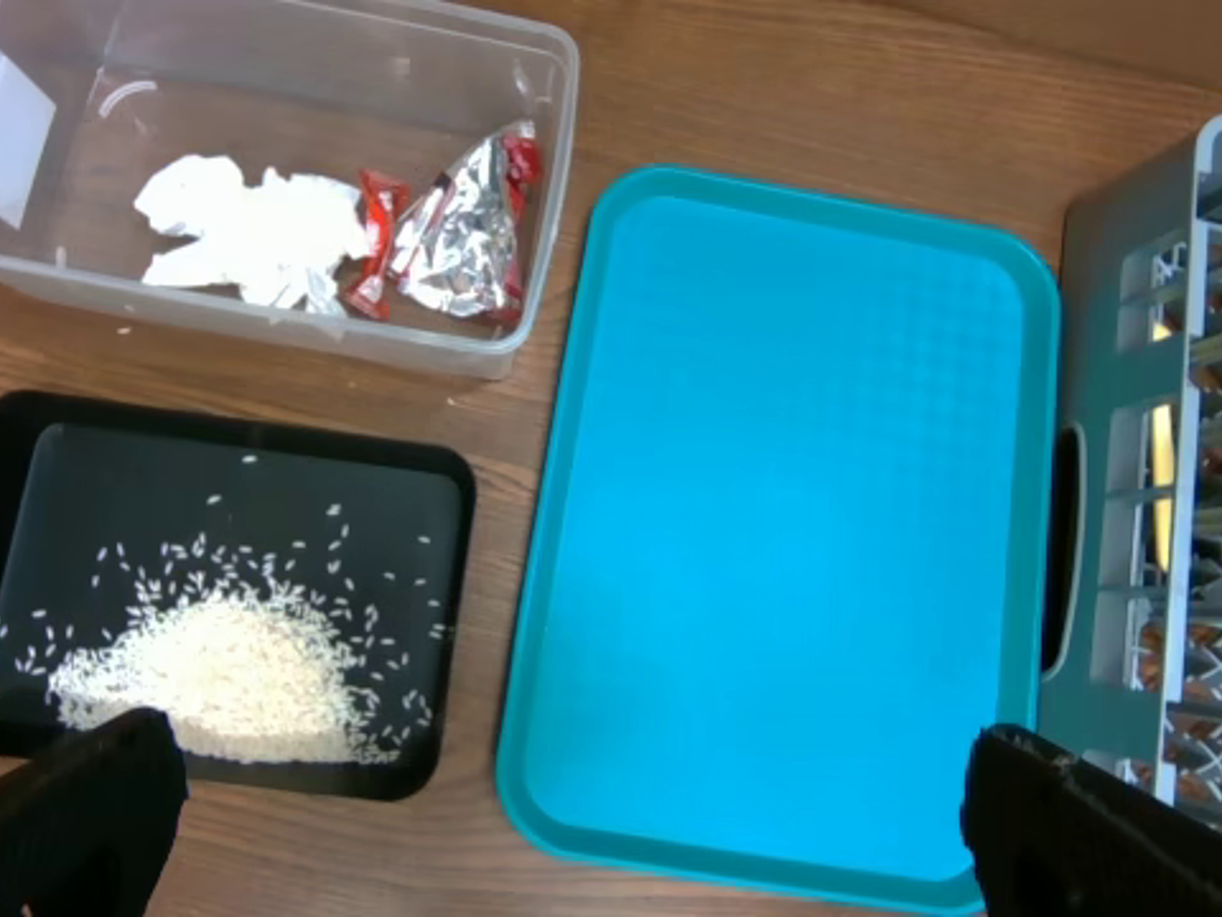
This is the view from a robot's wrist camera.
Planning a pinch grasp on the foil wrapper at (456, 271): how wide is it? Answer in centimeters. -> 6.4 centimeters.
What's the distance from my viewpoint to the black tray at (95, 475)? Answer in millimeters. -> 475 millimeters.
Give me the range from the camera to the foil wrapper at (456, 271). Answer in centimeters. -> 49.1 centimeters.
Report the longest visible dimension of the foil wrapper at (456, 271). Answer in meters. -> 0.096 meters.
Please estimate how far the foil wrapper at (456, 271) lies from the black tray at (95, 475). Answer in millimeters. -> 240 millimeters.
